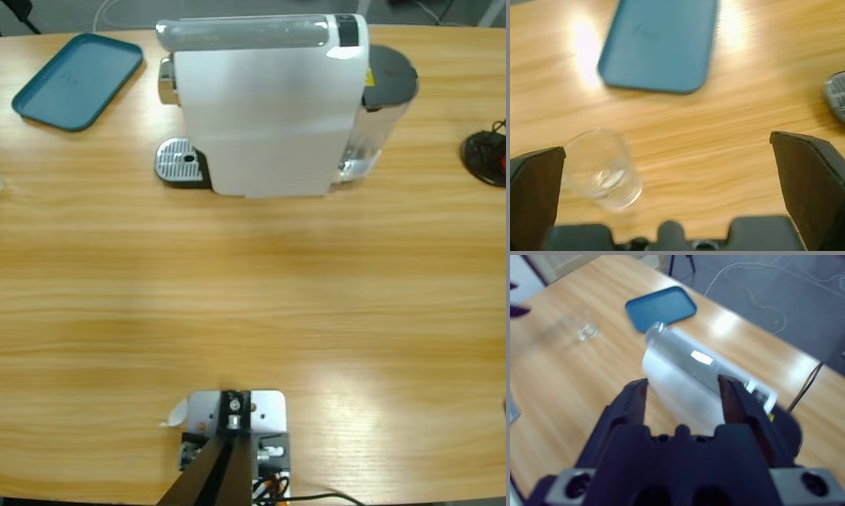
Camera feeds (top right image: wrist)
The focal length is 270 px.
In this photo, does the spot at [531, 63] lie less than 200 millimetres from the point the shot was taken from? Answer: No
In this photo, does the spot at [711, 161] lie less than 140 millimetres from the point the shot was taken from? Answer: No
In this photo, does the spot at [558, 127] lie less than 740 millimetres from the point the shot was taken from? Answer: Yes
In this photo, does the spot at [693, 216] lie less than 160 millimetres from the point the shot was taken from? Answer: No
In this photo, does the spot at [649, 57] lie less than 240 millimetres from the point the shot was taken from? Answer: No
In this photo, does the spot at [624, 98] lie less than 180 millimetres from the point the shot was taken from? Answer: No
